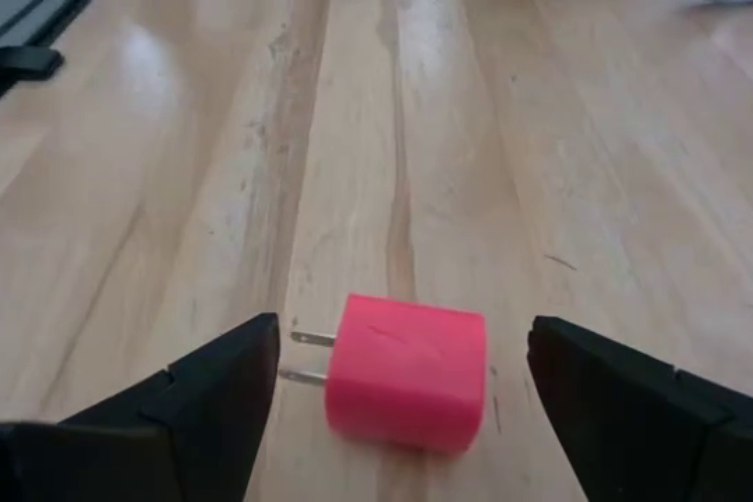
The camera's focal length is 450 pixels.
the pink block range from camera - 0.104 meters.
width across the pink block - 0.035 meters.
